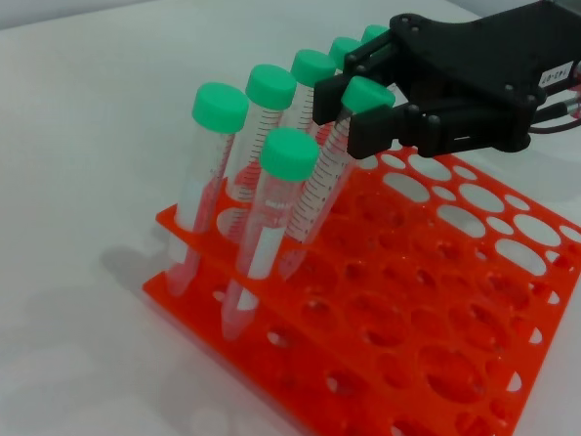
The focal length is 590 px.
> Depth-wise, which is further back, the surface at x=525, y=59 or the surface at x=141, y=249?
surface at x=141, y=249
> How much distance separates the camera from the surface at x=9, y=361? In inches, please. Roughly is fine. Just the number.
10
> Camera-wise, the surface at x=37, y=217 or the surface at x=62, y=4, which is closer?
surface at x=37, y=217
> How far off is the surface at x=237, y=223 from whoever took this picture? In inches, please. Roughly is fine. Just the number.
11
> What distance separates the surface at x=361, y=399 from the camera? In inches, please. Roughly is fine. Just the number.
11
